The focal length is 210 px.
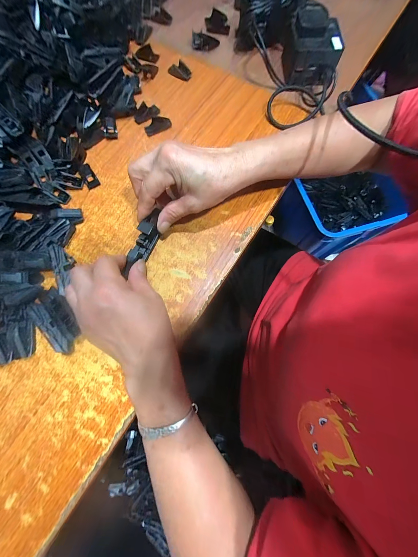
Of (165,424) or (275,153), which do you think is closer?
(165,424)

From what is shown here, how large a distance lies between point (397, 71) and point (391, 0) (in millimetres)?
428

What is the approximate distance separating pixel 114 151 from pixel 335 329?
15.31 inches

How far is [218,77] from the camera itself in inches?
13.51

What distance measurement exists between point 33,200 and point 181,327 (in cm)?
25.9

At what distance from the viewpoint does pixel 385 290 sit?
198 millimetres

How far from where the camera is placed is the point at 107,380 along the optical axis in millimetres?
232

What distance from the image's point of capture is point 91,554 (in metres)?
0.451

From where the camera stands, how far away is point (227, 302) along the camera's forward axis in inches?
18.44

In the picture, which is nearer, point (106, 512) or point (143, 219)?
point (143, 219)

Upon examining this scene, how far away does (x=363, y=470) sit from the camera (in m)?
0.142

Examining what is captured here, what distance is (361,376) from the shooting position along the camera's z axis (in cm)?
18.4

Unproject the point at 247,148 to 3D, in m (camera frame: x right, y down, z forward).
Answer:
(0.043, -0.145, 0.229)

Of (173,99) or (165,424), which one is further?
(173,99)

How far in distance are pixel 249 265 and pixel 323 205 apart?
538 millimetres

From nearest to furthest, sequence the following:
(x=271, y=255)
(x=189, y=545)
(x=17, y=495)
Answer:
(x=189, y=545) < (x=17, y=495) < (x=271, y=255)

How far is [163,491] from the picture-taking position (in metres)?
0.177

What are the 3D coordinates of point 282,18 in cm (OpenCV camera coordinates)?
(12.1, -42.6, 33.8)

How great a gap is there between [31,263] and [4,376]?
0.132m

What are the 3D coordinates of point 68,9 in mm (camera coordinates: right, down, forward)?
(-222, -426, 326)

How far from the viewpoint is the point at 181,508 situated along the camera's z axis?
0.170 metres

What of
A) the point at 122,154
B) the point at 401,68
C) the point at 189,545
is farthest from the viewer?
the point at 401,68

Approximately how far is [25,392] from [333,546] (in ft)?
0.997
